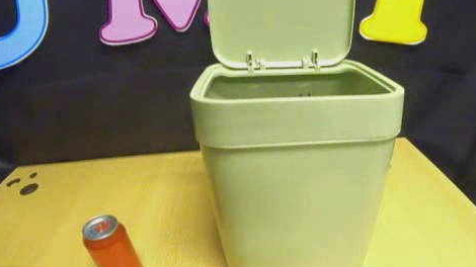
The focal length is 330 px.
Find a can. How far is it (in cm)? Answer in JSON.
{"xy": [105, 239], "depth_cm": 35.7}
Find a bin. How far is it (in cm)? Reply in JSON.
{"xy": [295, 107], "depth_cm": 25.4}
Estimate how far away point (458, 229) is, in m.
0.506
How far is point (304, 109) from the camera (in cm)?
25.6
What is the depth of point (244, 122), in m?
0.259
